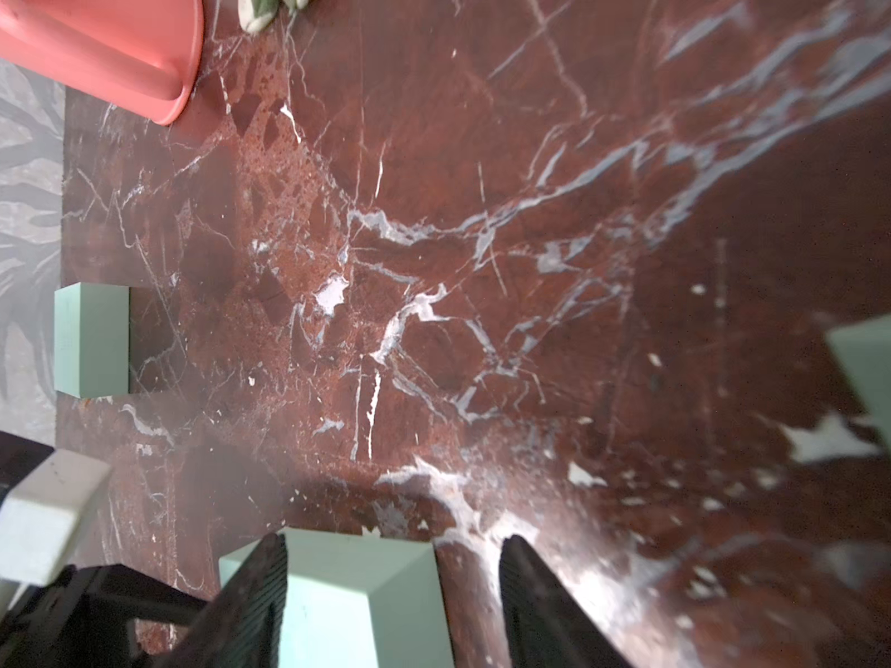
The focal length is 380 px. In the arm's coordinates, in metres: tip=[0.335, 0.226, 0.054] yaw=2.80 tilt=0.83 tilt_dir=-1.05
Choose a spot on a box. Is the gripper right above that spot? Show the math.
Box: pixel (359, 589)
Going straight down, the gripper lands at: (474, 498)
Offset right in the image ≈ -0.020 m
Offset up in the image ≈ -0.021 m
Image right, in the arm's axes = (cos(yaw), sin(yaw)) = (cos(2.80), sin(2.80)) = (-0.942, 0.335)
Image up, in the arm's axes = (-sin(yaw), cos(yaw)) = (-0.335, -0.942)
Move = offset right · image right + offset up · image up = -0.020 · (-0.942, 0.335) + (-0.021) · (-0.335, -0.942) = (0.026, 0.013) m
New position = tip + move = (0.335, 0.226) + (0.026, 0.013) = (0.361, 0.239) m
Length of the move = √(0.026² + 0.013²) = 0.029 m
Lined up (within 0.02 m)? 0.029 ≥ 0.02, so no
